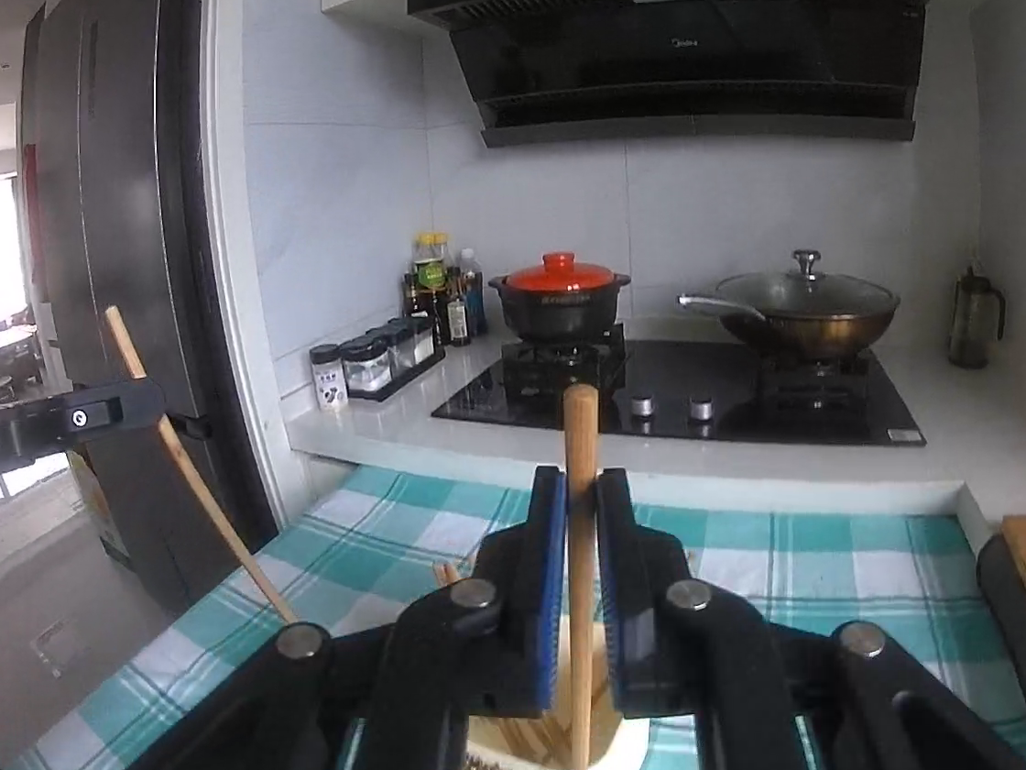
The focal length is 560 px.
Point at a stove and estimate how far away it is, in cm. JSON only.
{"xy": [629, 370], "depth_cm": 103.4}
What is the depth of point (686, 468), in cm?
69.1
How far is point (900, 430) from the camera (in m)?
0.708
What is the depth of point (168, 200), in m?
0.741
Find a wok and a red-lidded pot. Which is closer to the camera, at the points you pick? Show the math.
Wok: pixel (817, 316), depth ≈ 74.7 cm
Red-lidded pot: pixel (563, 300), depth ≈ 92.4 cm
Comparison: 74.7 < 92.4
Answer: wok
